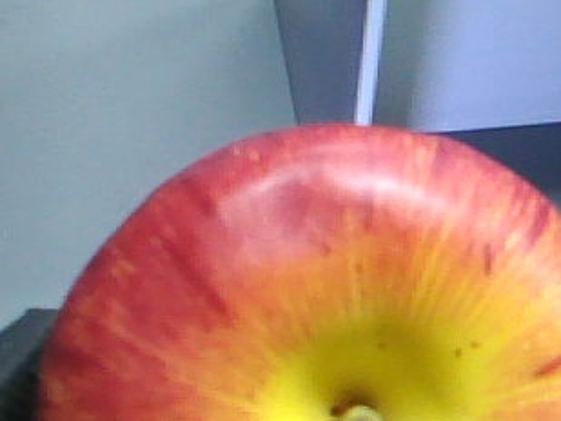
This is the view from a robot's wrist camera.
**Depth reading at the surface at (494, 332)?
1. 16.2 centimetres
2. 25.7 centimetres
3. 40.7 centimetres
4. 10.3 centimetres**
4

**Farther one, the surface at (551, 283) or the surface at (433, 107)?
1. the surface at (551, 283)
2. the surface at (433, 107)**
2

**Say whether the surface at (180, 29) sits closer to the lens than the surface at (393, 372) does.
1. No
2. Yes**
1

